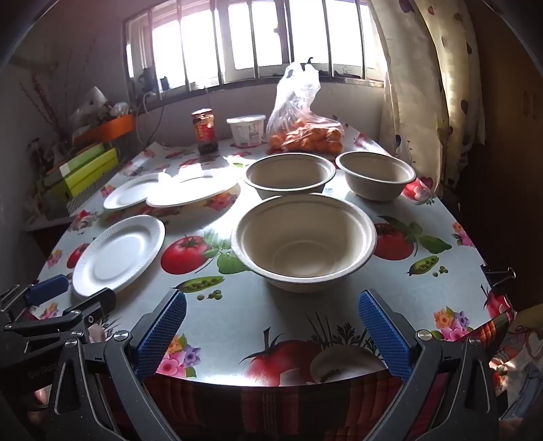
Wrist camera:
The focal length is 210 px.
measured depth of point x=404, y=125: 46 centimetres
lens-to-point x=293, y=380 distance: 12 centimetres
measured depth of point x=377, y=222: 25 centimetres
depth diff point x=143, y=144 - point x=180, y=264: 52 centimetres
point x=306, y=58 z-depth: 63 centimetres
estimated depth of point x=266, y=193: 26 centimetres
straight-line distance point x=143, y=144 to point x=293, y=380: 99 centimetres
